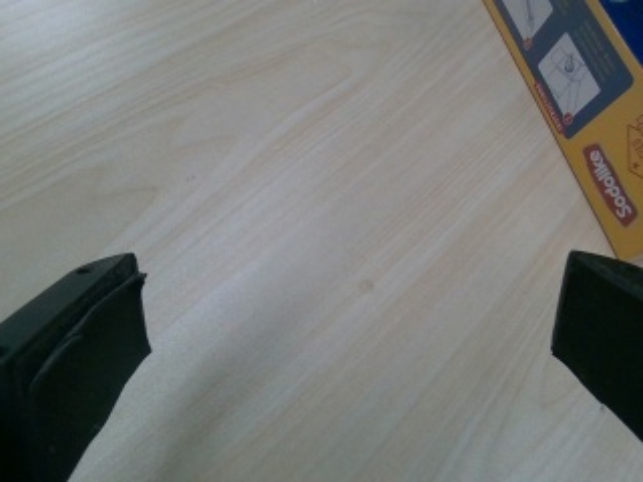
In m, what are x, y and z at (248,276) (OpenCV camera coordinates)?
(-0.028, 0.014, 0.168)

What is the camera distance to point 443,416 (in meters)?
0.162

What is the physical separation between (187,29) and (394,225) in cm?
13.9

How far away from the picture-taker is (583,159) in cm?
21.6

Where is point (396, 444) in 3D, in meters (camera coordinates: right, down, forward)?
(0.026, 0.072, 0.155)

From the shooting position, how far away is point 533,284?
7.58 inches

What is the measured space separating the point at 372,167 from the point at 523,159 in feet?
0.263

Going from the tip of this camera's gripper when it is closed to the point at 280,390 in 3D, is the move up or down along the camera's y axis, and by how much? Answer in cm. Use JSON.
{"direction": "down", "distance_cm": 4.5}

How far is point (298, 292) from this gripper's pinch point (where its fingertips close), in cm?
5.9

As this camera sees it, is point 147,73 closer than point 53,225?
No

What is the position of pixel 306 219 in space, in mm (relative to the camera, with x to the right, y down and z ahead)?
(-7, -9, 182)

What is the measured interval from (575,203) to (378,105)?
107 mm

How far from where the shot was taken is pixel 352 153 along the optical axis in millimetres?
200

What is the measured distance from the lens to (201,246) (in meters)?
0.169

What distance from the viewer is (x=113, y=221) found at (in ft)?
0.542

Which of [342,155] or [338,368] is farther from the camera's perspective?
[342,155]

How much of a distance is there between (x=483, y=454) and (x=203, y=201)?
14.3 centimetres

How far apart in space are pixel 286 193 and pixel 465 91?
117 mm

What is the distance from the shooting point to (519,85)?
241 mm

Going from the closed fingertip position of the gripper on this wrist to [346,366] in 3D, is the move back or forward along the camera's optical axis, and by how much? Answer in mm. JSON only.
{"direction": "forward", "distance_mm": 48}

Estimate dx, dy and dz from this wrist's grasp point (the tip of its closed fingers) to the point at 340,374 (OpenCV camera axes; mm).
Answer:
(1, 41, 46)

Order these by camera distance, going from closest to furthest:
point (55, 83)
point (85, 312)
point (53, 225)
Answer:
point (85, 312) < point (53, 225) < point (55, 83)

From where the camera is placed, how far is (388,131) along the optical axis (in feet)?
0.688

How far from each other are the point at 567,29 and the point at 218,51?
172 millimetres

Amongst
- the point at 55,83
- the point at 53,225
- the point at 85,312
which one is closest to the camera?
the point at 85,312

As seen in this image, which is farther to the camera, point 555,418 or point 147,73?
point 147,73

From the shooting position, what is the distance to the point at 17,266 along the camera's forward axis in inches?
5.97
